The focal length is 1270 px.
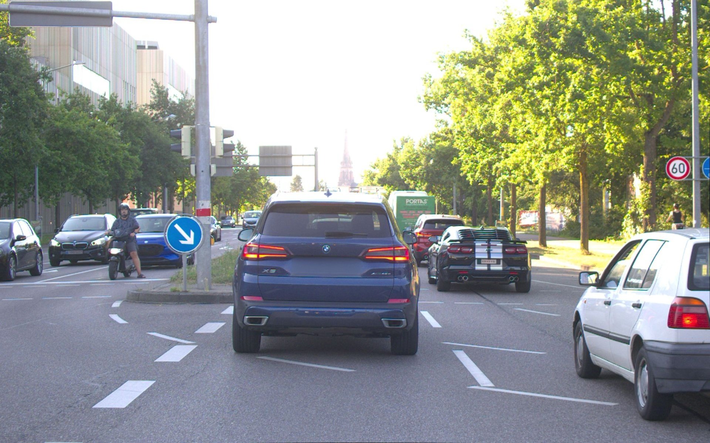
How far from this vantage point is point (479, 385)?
1141 centimetres

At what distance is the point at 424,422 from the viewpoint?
9363mm

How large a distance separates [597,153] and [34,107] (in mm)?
23682

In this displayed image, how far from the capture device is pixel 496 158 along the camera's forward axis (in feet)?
213

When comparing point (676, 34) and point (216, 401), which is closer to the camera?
point (216, 401)

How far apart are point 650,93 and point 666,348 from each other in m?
30.0

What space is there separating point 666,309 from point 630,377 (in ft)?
4.54

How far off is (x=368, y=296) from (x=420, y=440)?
3.70m

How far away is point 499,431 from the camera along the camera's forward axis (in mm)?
8998

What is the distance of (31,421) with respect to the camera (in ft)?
30.6

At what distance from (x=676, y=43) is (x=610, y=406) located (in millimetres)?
30081

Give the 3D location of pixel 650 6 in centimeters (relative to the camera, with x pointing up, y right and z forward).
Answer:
(623, 888, 3775)

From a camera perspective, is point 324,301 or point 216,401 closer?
point 216,401

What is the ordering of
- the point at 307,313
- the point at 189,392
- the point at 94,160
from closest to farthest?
the point at 189,392 < the point at 307,313 < the point at 94,160

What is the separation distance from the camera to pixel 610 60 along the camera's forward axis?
35869mm

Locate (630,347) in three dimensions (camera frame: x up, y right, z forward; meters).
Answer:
(-1.03, 2.19, 9.98)

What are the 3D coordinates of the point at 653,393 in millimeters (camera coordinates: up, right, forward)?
(-1293, 2209, 9310)

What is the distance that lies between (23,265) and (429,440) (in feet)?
72.5

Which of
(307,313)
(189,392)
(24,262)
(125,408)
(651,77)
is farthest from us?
(651,77)

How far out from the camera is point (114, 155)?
252 feet

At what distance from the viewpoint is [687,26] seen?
3542 centimetres

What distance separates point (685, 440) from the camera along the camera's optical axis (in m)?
8.72
